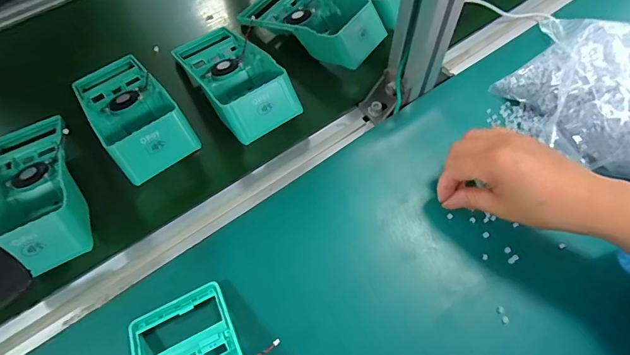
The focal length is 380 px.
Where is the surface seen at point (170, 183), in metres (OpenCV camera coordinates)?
(-0.152, 0.006, 0.402)

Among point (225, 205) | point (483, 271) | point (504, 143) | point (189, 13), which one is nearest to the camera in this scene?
point (504, 143)

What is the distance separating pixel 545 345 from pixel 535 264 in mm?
68

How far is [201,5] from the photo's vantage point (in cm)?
65.7

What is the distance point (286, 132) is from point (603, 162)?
33.1 centimetres

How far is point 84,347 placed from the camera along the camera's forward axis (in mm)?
324

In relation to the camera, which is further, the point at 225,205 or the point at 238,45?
the point at 238,45

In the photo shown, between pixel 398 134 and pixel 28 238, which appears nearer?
pixel 28 238

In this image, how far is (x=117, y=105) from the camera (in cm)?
42.9

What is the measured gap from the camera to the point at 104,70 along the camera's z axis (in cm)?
46.5

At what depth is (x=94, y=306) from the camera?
13.41 inches

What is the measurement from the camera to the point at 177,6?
2.111ft

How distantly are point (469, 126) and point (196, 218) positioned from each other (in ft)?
1.016

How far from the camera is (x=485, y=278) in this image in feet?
1.123

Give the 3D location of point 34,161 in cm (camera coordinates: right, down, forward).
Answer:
(-29.2, -1.7, 39.8)

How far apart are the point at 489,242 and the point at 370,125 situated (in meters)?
0.172

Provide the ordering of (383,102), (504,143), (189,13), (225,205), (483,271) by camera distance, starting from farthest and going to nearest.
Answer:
(189,13)
(383,102)
(225,205)
(483,271)
(504,143)

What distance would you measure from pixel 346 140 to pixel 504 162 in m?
0.171

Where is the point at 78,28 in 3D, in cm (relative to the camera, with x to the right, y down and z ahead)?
(-38.4, -24.3, 62.2)

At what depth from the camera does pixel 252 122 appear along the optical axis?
0.392m

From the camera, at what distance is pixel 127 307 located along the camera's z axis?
0.342m

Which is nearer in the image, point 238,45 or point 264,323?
point 264,323

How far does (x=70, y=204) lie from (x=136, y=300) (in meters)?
0.106
